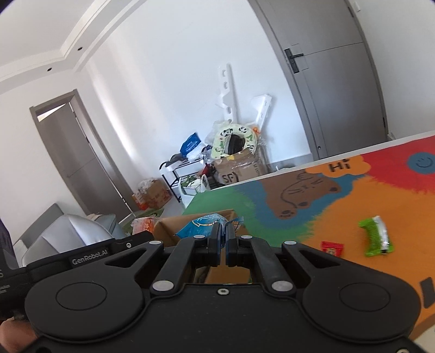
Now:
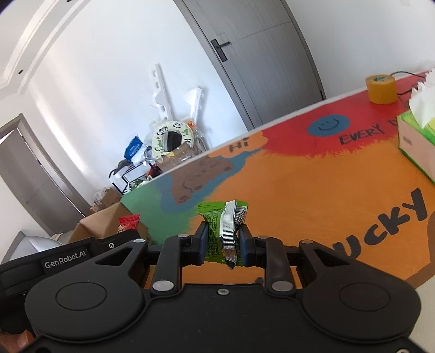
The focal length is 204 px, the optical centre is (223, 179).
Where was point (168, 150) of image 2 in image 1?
[229, 152]
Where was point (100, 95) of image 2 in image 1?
[163, 85]
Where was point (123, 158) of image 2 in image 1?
[178, 152]
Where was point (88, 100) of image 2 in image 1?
[149, 88]
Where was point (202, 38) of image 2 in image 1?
[276, 46]
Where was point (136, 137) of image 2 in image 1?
[195, 134]
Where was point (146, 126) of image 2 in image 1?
[209, 125]
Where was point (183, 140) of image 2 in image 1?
[246, 146]
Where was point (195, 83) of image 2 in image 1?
[264, 90]
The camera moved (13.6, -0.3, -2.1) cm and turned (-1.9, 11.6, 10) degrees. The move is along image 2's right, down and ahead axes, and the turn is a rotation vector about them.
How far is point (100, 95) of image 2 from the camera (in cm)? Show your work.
In image 1: (163, 85)
Lens distortion: too large to triangulate
Depth ~ 169.8 cm
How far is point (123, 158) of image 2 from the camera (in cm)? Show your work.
In image 1: (178, 152)
Lens distortion: too large to triangulate
Depth ~ 214.0 cm
